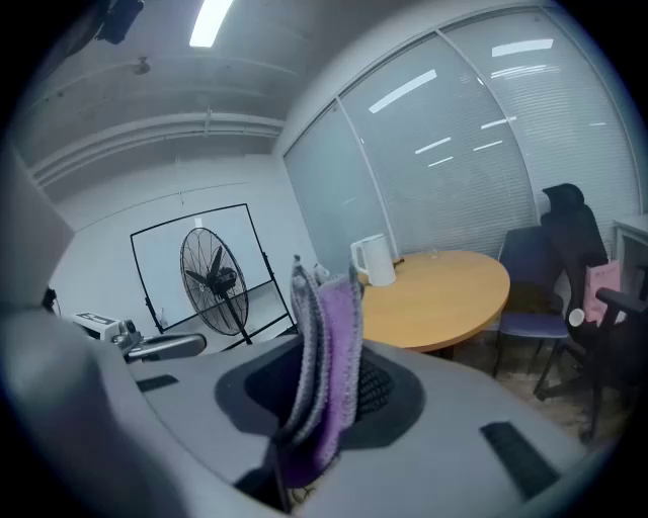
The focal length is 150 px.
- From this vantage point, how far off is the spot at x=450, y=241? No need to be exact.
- approximately 93 centimetres
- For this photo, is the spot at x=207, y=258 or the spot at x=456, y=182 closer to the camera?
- the spot at x=456, y=182
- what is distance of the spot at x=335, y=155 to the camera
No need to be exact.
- approximately 134 centimetres
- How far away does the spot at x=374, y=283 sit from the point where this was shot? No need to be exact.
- approximately 78 centimetres
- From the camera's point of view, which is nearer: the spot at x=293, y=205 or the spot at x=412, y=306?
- the spot at x=412, y=306
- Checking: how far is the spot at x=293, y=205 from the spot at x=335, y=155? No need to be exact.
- approximately 85 centimetres
